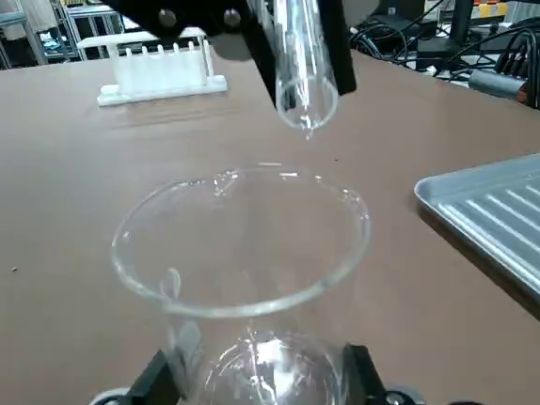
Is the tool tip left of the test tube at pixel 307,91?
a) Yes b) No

a) Yes

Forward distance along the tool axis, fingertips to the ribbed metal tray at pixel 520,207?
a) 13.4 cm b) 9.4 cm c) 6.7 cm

a) 13.4 cm

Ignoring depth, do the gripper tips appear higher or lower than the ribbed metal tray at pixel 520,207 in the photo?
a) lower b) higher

a) lower

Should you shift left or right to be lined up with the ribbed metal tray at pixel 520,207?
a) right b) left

a) right

